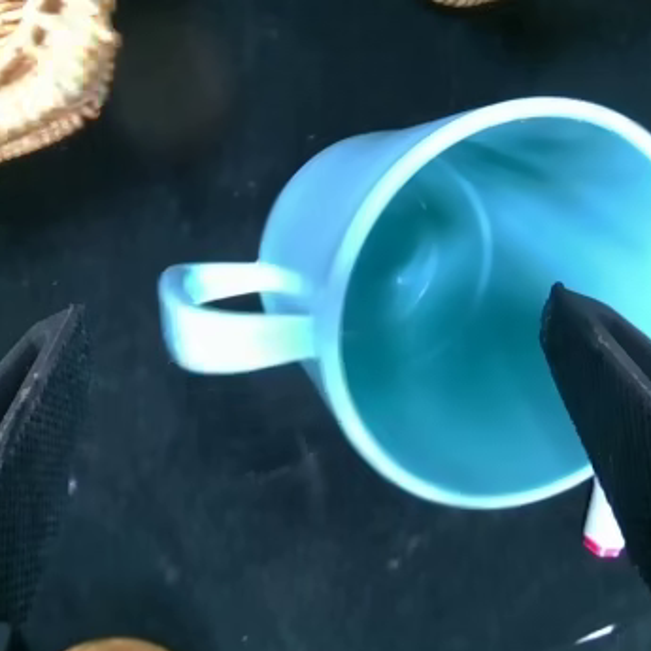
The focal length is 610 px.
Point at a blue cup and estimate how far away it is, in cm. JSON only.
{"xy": [506, 302], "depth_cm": 16.0}
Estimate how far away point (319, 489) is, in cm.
21.8
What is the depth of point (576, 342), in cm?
10.1
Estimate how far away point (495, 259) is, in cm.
16.7
